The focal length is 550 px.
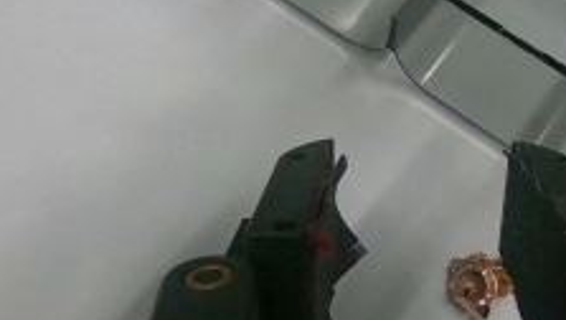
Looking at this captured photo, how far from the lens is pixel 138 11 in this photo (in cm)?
17.6

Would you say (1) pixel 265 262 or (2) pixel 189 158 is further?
(2) pixel 189 158

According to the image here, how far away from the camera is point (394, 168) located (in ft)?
0.494

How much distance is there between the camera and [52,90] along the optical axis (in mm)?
169

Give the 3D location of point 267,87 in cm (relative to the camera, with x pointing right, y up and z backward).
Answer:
(-0.4, 2.1, -16.3)

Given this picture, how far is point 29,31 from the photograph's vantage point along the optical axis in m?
0.177

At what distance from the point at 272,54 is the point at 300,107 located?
0.020 m

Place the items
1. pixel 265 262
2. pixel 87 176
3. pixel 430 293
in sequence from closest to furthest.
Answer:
pixel 265 262
pixel 430 293
pixel 87 176

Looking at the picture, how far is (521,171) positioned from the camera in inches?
3.38

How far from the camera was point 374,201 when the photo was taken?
0.148 meters

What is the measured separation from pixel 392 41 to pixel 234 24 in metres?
0.051

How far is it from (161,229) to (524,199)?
0.098 m

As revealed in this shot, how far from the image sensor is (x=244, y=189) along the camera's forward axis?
6.01 inches

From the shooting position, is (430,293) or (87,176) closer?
(430,293)

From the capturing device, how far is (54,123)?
0.542 ft

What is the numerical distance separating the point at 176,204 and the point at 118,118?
0.032 m

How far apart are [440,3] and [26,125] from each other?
4.65 inches

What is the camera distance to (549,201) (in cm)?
7.7

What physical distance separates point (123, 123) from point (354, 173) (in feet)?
0.218

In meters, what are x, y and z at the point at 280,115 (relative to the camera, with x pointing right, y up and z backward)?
(0.000, 0.013, -0.160)

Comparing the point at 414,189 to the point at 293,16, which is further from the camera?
the point at 293,16

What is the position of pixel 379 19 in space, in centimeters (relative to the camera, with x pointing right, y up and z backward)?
(2.6, 3.7, -14.3)

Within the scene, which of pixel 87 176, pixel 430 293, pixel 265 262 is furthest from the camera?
pixel 87 176
